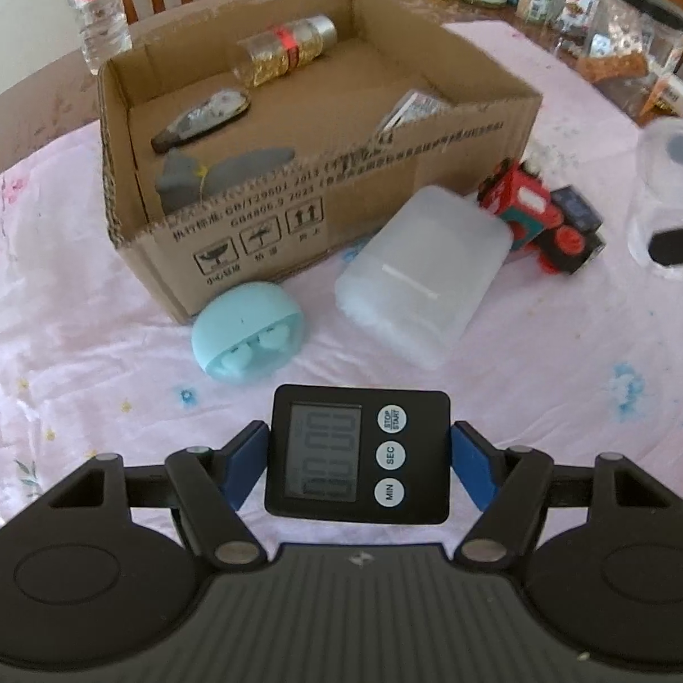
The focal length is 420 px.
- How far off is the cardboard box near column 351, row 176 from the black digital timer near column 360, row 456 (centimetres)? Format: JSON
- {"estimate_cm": 12.8}
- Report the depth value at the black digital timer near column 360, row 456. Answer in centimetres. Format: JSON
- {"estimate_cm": 14.3}
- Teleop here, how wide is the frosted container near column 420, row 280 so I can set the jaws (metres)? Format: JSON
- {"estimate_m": 0.061}
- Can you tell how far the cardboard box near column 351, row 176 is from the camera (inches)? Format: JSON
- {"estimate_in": 7.6}
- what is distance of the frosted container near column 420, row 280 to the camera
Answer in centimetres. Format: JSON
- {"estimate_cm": 19.1}
